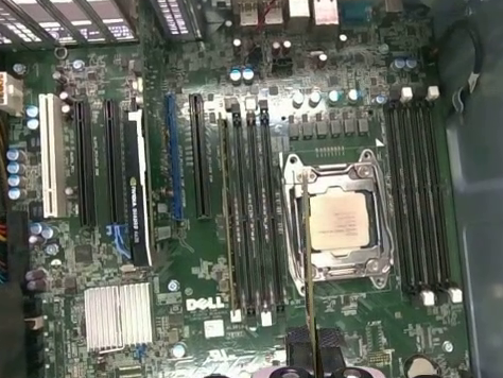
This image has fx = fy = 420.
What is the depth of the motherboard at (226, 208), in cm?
30.3
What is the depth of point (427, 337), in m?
0.309
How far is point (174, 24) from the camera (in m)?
0.288
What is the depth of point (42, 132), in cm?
28.7
